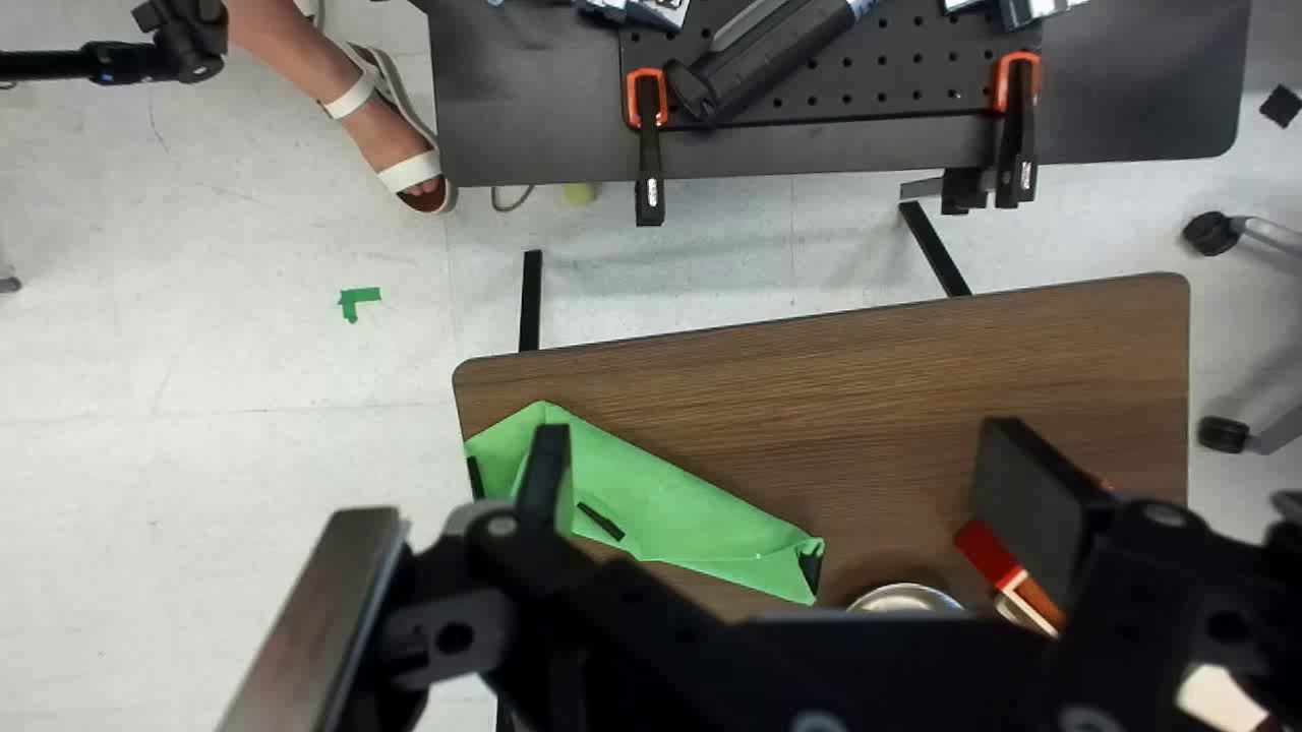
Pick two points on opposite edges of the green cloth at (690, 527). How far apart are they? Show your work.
Actual size ≈ 32.3 cm
Edge pixels: (481, 433), (805, 579)
Apparent size = sqrt((805 - 481)^2 + (579 - 433)^2) = 355 px
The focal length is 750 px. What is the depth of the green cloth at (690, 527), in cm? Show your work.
Depth = focal length * actual size / apparent size = 750 * 32.3 / 355 = 68.2 cm
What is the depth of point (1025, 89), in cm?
55.7
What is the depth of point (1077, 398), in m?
0.659
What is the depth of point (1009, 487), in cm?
14.5
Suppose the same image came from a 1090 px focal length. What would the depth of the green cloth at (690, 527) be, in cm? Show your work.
Depth = focal length * actual size / apparent size = 1090 * 32.3 / 355 = 99.2 cm
